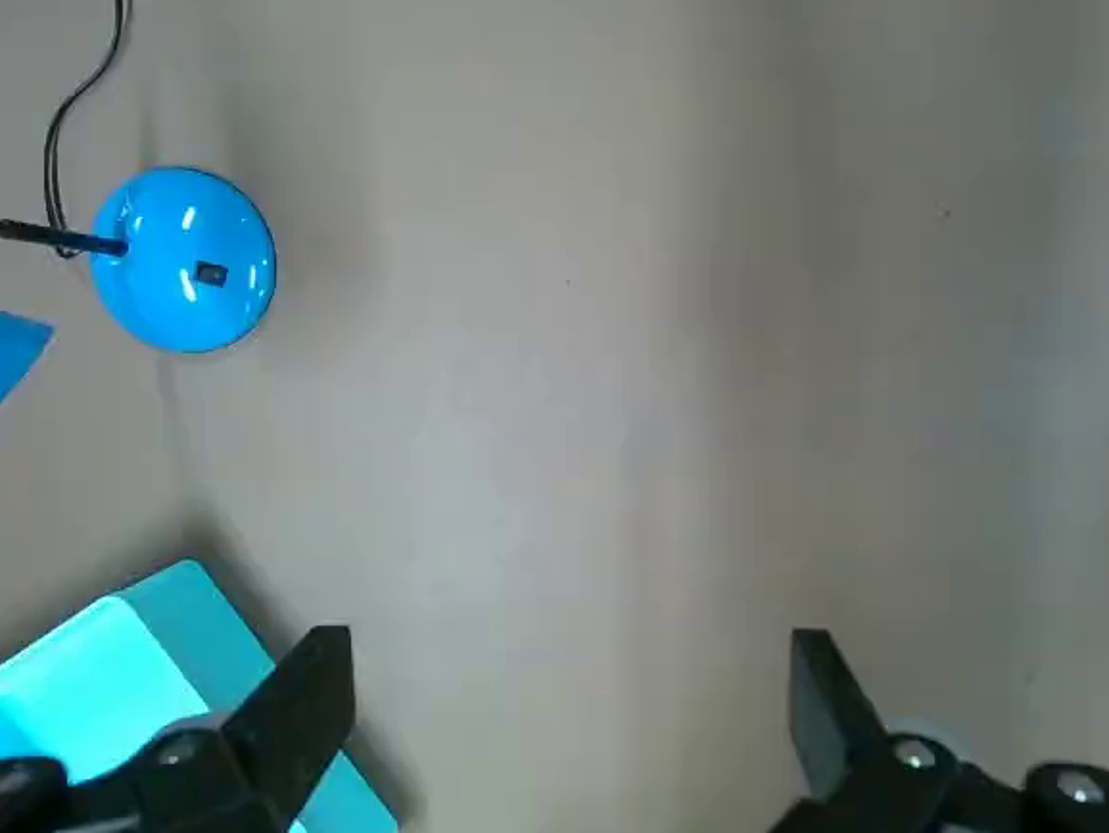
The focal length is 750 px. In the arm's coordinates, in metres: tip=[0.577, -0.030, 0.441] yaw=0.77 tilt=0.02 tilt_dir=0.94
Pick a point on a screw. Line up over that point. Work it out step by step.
Screw: pixel (1079, 785)
Going straight down, the gripper lands at: (600, 393)
Offset right in the image ≈ 0.063 m
Offset up in the image ≈ 0.012 m (as if seen from straight overhead; perspective puts the point's pixel below the landing spot)
Image right, in the arm's axes = (cos(yaw), sin(yaw)) = (cos(0.77), sin(0.77)) = (0.718, 0.696)
Image up, in the arm's axes = (-sin(yaw), cos(yaw)) = (-0.696, 0.718)
Move = offset right × image right + offset up × image up = 0.063 × (0.718, 0.696) + 0.012 × (-0.696, 0.718) = (0.037, 0.052) m
Goal = tip + move = (0.577, -0.030) + (0.037, 0.052) = (0.614, 0.022) m
Distance to move = √(0.037² + 0.052²) = 0.064 m
Lined up already (within 0.02 m)? 0.064 ≥ 0.02, so no
